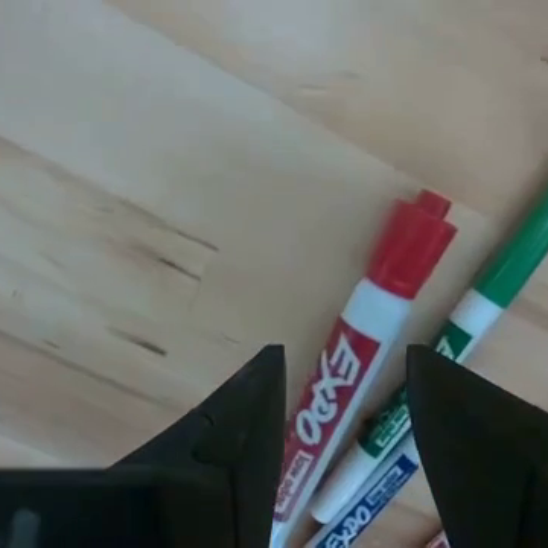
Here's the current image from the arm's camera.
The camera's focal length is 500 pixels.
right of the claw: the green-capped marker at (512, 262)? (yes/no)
yes
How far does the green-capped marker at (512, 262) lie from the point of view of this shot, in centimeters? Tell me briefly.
The depth is 14.2 centimetres.
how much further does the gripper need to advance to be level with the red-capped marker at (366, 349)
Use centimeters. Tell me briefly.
2.8 centimetres along the approach axis.
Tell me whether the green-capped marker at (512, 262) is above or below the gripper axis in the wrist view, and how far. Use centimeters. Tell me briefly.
That's 1.0 centimetres up, gripper frame.
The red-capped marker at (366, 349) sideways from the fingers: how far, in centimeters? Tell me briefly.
0.8 centimetres right to line up with the red-capped marker at (366, 349).
